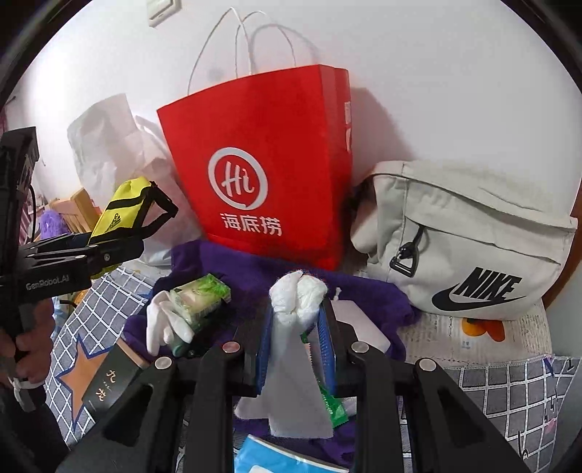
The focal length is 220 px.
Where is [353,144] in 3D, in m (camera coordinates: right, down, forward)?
(0.083, -0.149, 0.292)

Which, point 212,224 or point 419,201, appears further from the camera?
point 212,224

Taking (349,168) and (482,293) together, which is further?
(349,168)

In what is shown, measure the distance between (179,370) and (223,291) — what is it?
0.238m

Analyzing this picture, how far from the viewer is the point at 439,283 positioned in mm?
215

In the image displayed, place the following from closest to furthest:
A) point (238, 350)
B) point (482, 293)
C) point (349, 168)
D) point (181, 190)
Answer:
point (238, 350) → point (482, 293) → point (349, 168) → point (181, 190)

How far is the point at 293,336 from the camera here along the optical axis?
0.334ft

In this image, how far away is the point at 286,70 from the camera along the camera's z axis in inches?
6.10

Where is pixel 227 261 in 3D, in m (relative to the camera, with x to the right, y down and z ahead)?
(-0.108, 0.022, 0.345)

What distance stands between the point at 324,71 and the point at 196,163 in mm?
193

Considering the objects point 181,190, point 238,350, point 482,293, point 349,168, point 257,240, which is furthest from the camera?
point 181,190

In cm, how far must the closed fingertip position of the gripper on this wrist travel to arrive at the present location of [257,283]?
20.4

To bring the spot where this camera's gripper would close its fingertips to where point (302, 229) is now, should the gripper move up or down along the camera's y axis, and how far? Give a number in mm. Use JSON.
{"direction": "up", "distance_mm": 58}

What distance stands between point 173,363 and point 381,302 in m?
0.234

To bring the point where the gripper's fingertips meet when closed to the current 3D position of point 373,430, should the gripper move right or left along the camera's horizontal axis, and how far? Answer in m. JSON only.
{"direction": "right", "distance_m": 0.018}

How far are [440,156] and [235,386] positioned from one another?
346mm

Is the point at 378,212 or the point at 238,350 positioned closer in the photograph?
the point at 238,350

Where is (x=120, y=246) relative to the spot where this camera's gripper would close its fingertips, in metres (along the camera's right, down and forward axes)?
(-0.133, -0.038, 0.002)

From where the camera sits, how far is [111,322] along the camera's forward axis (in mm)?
290

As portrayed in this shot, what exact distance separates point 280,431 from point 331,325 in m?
0.058

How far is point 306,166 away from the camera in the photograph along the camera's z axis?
0.704 ft

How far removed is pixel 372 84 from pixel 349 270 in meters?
0.271

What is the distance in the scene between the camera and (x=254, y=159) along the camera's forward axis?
226 millimetres

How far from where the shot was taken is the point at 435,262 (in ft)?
0.697

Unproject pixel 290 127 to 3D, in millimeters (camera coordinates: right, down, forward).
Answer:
(-5, -114, 191)

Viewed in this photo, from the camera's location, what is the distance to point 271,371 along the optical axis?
0.096m

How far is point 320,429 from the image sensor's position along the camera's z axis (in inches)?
3.11
